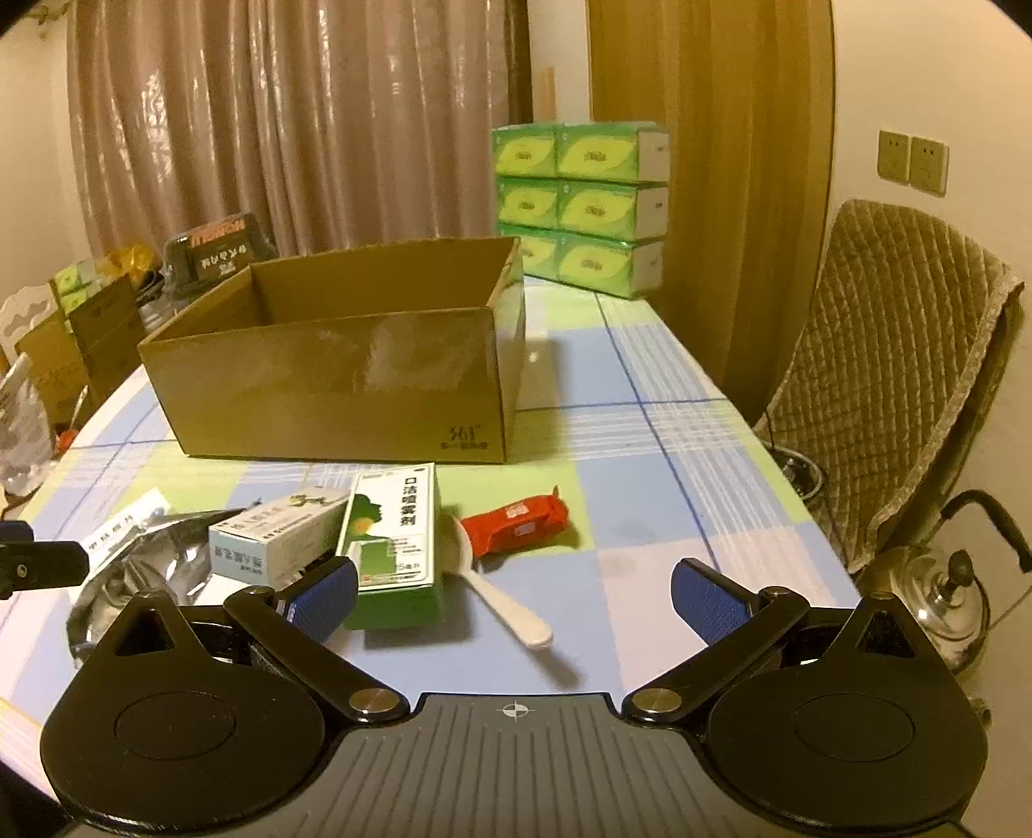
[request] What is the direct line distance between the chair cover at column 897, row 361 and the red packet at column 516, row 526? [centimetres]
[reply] 66.2 cm
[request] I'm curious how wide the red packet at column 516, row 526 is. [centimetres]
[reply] 2.9 cm
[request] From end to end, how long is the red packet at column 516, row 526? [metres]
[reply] 0.064 m
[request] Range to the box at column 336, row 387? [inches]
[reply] 13.2 in
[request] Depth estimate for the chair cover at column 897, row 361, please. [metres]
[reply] 0.556 m
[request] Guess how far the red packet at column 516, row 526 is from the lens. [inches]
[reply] 11.3 in
